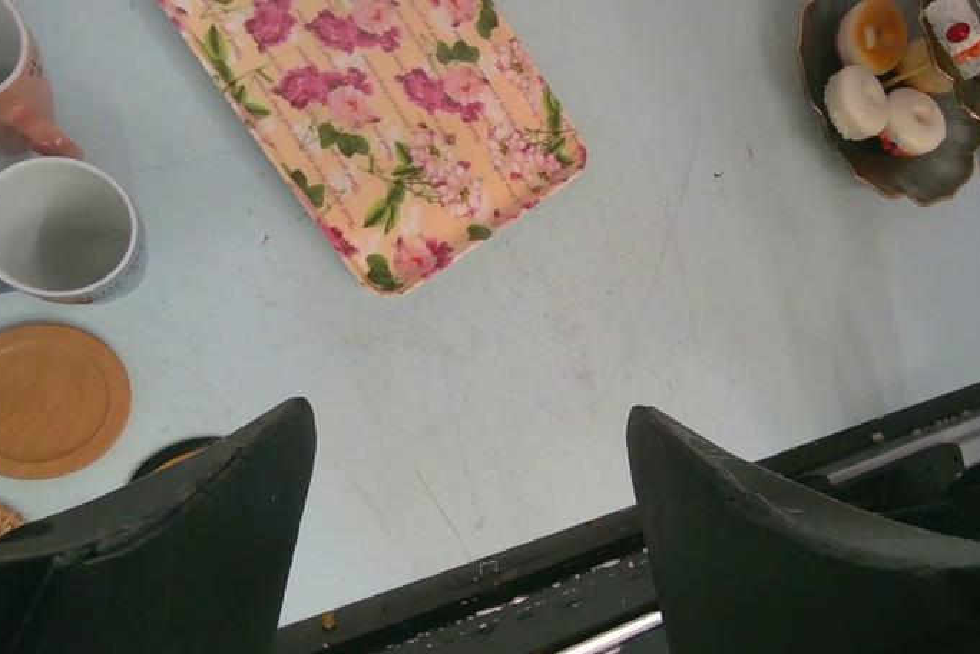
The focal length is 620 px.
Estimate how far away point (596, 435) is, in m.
0.478
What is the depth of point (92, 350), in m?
0.362
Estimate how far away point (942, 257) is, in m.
0.640
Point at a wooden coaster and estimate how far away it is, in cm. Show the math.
Pixel: (39, 386)
Edges: (32, 326), (45, 477)
Span in the image = sqrt((45 - 32)^2 + (477 - 326)^2) = 152 px
Actual span: about 8.7 cm
Distance from the camera = focal length * actual span / span in the image = 620 * 8.7 / 152 = 35.5 cm
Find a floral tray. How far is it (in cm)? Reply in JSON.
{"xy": [388, 93], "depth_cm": 44.5}
